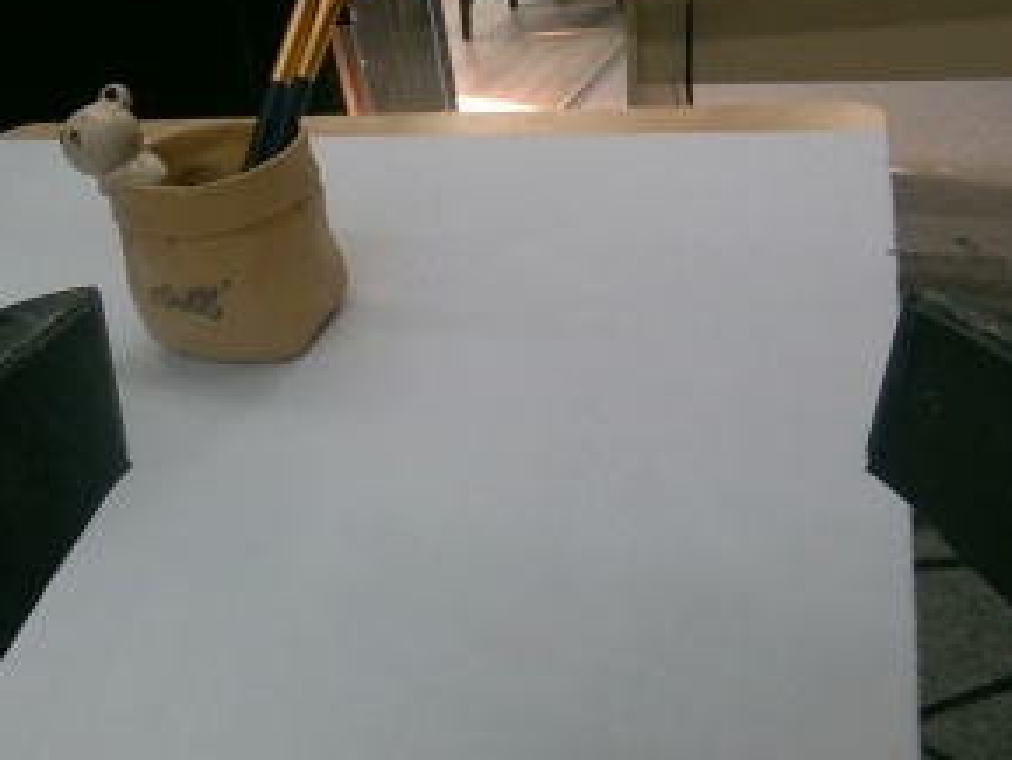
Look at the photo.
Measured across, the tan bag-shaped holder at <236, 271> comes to 3.1 inches.
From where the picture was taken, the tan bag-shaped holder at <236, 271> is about 10.7 inches away.
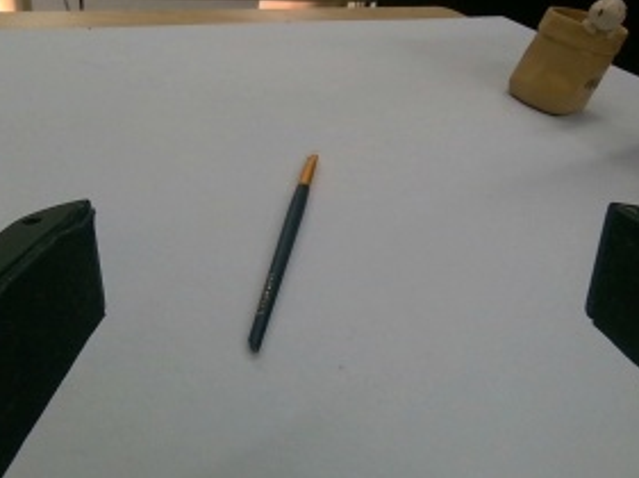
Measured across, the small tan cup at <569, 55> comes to 2.6 inches.
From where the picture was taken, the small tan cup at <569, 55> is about 16.2 inches away.
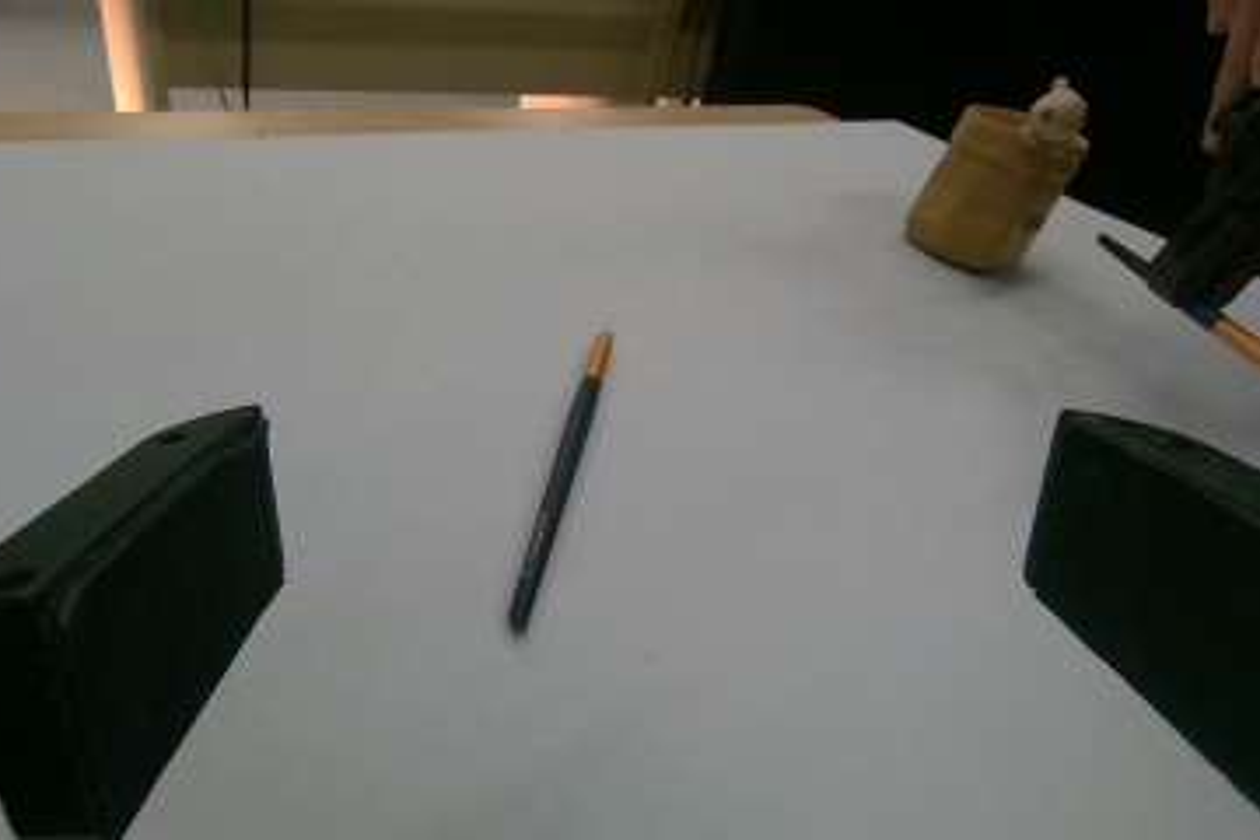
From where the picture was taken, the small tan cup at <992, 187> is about 16.4 inches away.
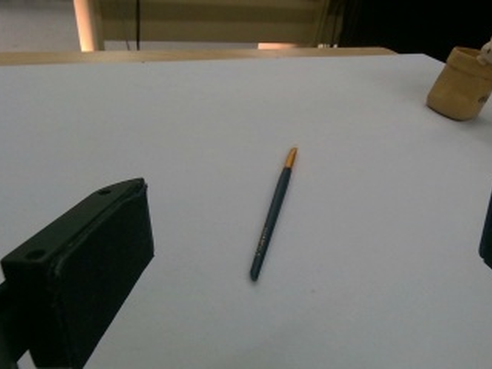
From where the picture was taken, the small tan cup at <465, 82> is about 16.3 inches away.
